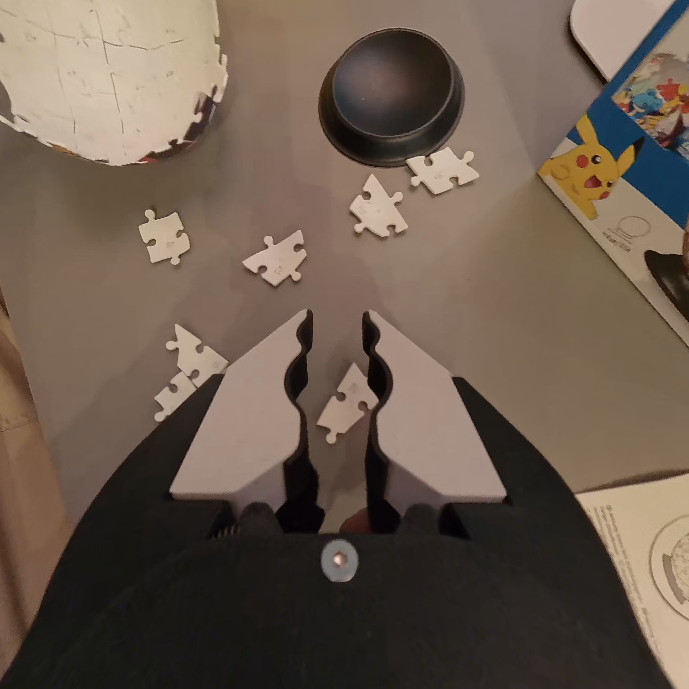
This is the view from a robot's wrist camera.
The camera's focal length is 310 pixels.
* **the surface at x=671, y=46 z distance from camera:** 10.9 centimetres
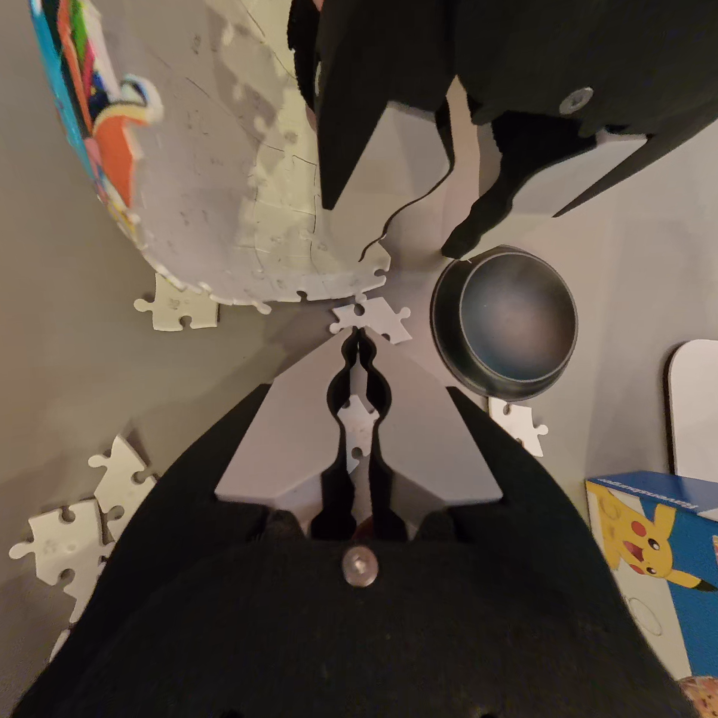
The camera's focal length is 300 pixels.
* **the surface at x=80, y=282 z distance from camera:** 13.4 centimetres
